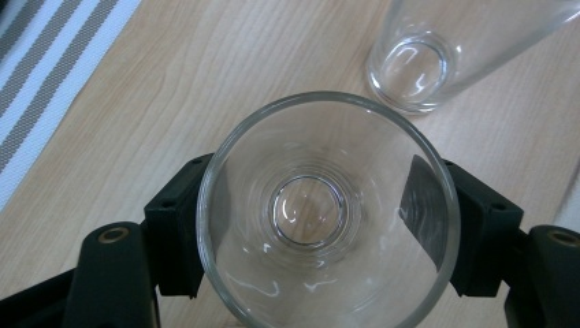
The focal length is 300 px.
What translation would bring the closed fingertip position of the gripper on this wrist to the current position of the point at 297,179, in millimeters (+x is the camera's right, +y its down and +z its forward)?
(-5, 2, 64)

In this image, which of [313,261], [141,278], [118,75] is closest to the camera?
[141,278]

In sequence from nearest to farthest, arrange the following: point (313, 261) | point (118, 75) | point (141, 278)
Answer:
point (141, 278) < point (313, 261) < point (118, 75)

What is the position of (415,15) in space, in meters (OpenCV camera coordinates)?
(0.082, -0.097, 0.193)

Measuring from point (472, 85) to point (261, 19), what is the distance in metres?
0.143

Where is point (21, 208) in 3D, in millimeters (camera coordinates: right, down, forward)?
(-169, 28, 185)

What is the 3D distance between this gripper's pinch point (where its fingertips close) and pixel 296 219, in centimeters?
7.0

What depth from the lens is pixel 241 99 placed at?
192mm

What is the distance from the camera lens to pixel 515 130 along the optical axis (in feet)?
0.606

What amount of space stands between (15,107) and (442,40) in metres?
0.280

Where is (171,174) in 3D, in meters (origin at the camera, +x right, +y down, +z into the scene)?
(-0.074, 0.006, 0.186)

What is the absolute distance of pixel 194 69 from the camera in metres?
0.195

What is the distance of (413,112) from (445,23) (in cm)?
6.2

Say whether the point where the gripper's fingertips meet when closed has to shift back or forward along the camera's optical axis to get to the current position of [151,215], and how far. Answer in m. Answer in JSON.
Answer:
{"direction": "back", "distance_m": 0.044}

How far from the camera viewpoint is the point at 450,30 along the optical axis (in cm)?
18.8

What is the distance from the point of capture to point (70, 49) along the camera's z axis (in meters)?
0.199

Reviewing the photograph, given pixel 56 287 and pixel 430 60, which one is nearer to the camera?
pixel 56 287

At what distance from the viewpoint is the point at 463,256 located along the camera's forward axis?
75mm

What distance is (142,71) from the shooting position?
0.196 metres

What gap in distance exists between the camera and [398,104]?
0.600 ft

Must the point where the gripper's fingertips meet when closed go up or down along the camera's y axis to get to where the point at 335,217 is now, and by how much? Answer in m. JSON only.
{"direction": "down", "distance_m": 0.024}

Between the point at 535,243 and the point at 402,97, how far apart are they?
13.4 centimetres

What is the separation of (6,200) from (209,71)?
5.95 inches

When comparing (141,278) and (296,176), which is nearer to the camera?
(141,278)

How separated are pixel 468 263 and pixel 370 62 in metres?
0.148

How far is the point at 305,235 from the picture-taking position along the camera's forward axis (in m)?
0.176

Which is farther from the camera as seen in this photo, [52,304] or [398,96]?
[398,96]
